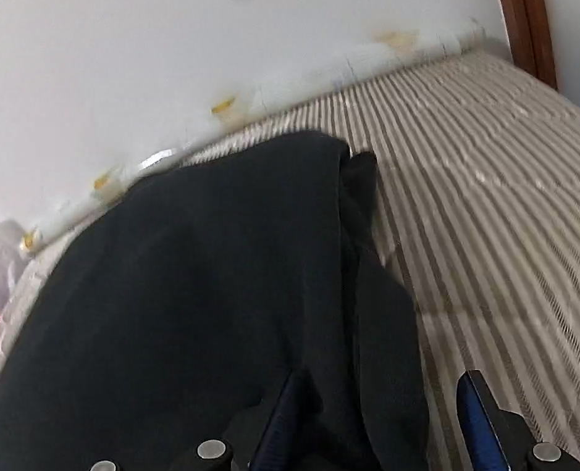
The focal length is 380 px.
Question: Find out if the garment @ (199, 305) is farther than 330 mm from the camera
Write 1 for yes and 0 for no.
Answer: 0

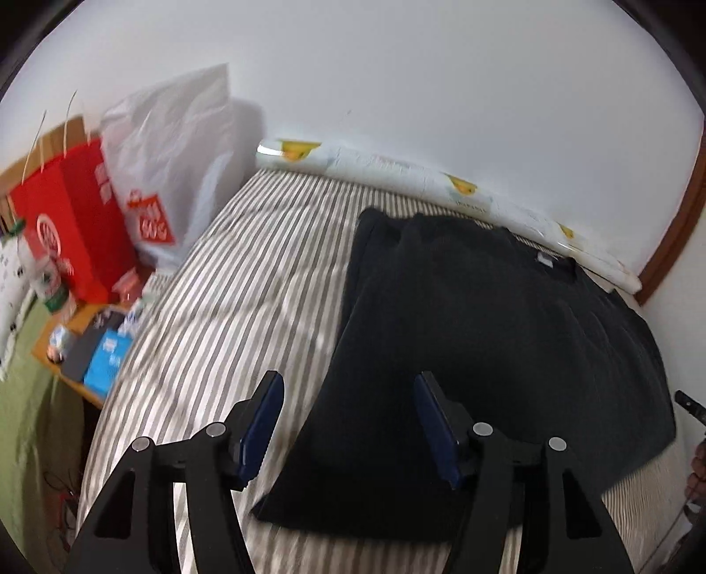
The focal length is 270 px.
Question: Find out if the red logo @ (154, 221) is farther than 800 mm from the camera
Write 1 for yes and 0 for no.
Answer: 0

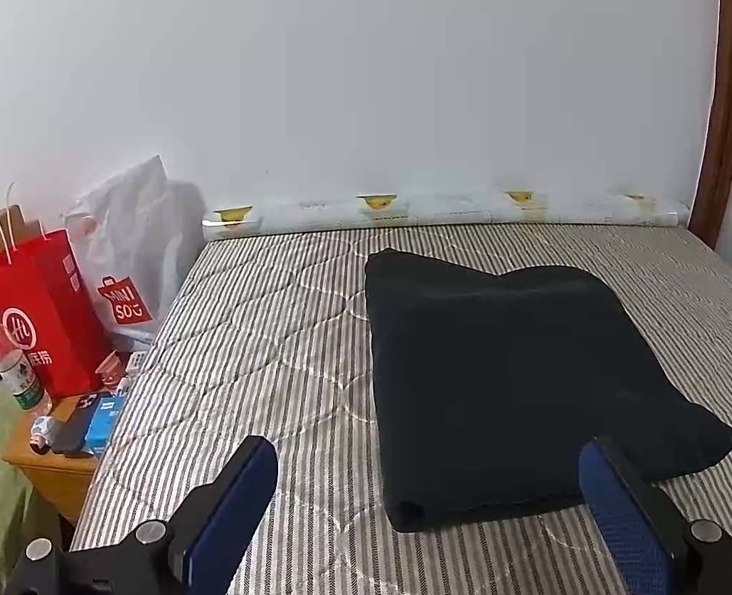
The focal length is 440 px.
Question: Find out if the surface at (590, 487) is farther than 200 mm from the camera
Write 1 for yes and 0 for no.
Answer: 0

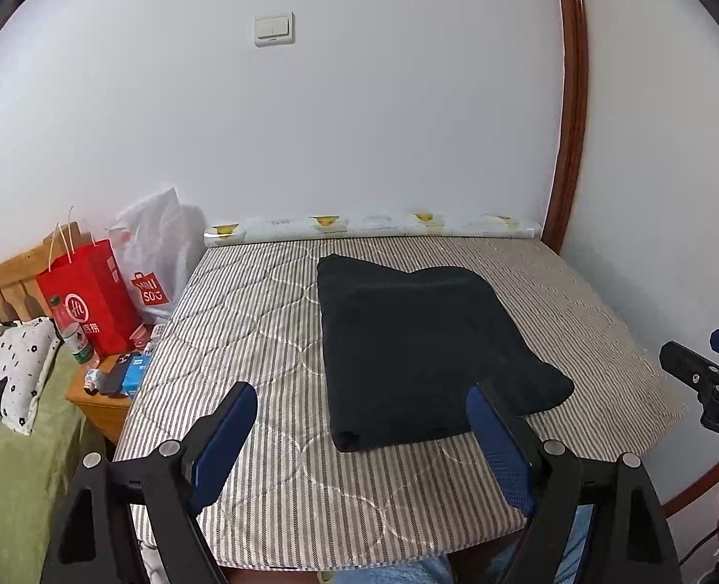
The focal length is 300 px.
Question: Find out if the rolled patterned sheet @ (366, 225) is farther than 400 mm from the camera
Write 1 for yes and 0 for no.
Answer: 1

